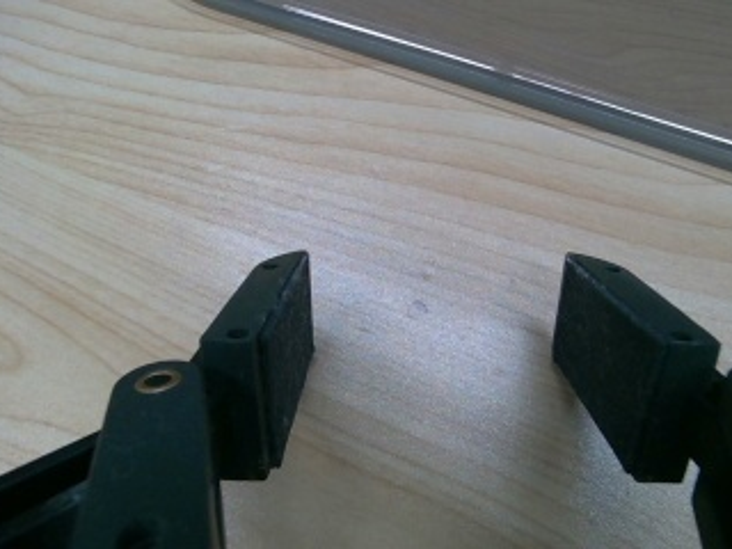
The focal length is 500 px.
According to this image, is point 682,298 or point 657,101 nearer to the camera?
point 682,298

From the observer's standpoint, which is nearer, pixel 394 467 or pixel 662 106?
pixel 394 467

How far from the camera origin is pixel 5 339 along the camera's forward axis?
113 mm

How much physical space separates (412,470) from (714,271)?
8.4 centimetres

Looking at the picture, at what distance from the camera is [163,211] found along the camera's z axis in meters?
0.128

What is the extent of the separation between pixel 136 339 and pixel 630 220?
11.9cm

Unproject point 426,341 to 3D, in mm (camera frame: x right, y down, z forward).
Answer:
(13, 15, 107)

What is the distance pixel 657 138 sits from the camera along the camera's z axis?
0.131 m

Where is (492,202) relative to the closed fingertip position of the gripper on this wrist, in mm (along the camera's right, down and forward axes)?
(17, -25, 13)

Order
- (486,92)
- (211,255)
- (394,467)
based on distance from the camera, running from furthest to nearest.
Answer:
(486,92)
(211,255)
(394,467)

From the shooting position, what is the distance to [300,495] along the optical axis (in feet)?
0.308

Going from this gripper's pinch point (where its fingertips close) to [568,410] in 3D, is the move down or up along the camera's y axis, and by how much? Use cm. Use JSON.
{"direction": "down", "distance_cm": 2.1}

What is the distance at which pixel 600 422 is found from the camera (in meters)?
0.072

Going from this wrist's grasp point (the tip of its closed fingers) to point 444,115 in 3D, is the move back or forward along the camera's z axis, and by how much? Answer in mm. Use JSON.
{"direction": "forward", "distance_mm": 29}

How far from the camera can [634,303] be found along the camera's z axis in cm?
6.9

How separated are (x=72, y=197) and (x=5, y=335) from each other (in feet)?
0.125

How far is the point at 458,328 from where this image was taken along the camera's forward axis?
0.355 feet

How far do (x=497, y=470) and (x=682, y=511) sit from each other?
3.4 centimetres

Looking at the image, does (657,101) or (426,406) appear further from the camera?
(657,101)

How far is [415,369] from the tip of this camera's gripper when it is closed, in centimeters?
1.6

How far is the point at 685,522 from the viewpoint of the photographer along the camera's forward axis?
87mm

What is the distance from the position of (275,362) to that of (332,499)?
0.040 metres

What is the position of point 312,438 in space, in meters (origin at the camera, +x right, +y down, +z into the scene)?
(-0.010, 0.032, 0.099)

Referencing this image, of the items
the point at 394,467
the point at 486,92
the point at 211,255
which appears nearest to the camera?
the point at 394,467

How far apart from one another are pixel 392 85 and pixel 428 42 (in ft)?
0.069

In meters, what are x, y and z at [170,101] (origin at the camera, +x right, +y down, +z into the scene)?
(-0.057, -0.050, 0.148)

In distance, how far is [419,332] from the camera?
10.8cm
